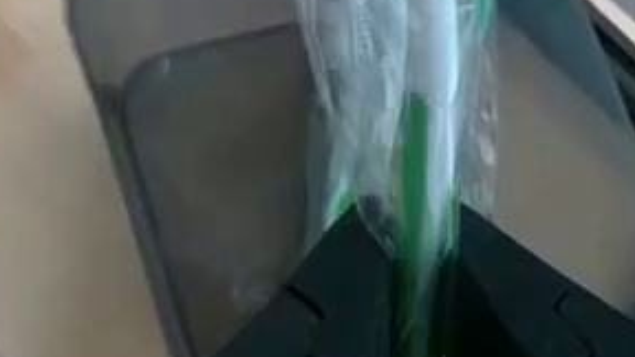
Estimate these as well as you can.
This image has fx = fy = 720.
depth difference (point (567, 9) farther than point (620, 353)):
14.1 cm
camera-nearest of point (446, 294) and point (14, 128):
Point (446, 294)
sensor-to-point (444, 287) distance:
8.8 cm
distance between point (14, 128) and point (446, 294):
19.0 cm
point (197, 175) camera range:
23.8 cm
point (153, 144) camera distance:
23.5 cm
